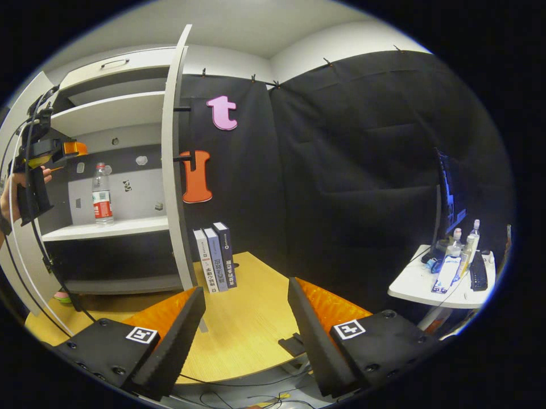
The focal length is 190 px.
Identify whichever of pixel [242, 189] and pixel [283, 223] lies farther from the camera.
Answer: Pixel [283, 223].
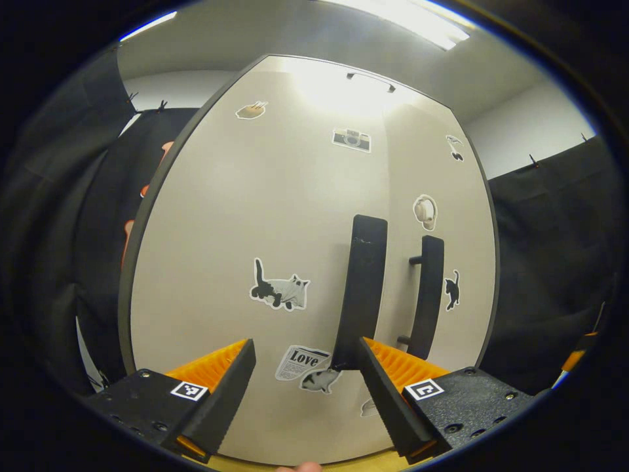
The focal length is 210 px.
Identify whichever of pixel [483, 281] and pixel [259, 232] lies farther from the camera.
Answer: Pixel [483, 281].
